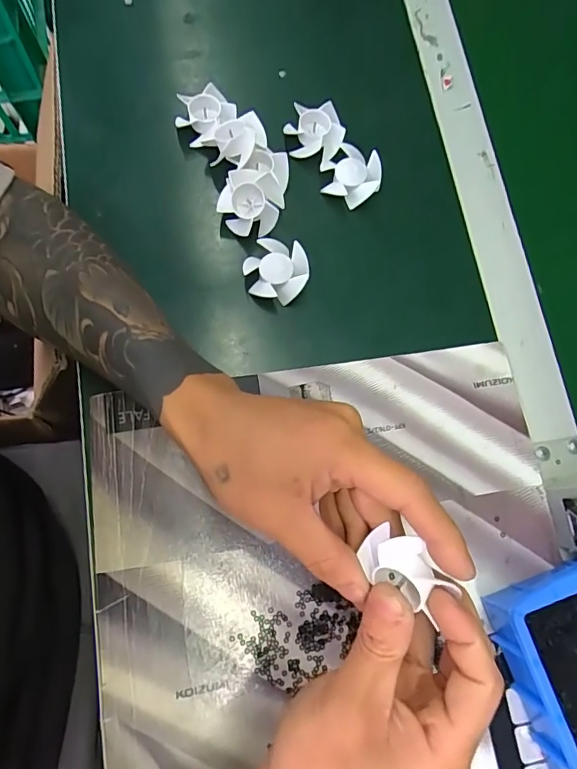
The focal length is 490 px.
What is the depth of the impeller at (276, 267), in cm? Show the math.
Opposite edges: (281, 242), (281, 304)
True size ≈ 4.5 cm
Size in pixels = 304 − 242 = 62 px
Depth = focal length × true size / size in pixels = 490 × 4.5 / 62 = 35.6 cm
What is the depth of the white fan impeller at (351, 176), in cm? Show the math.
Opposite edges: (375, 149), (348, 209)
True size ≈ 5.0 cm
Size in pixels = √((375 − 348)² + (209 − 149)²) = 66 px
Depth = focal length × true size / size in pixels = 490 × 5.0 / 66 = 37.1 cm
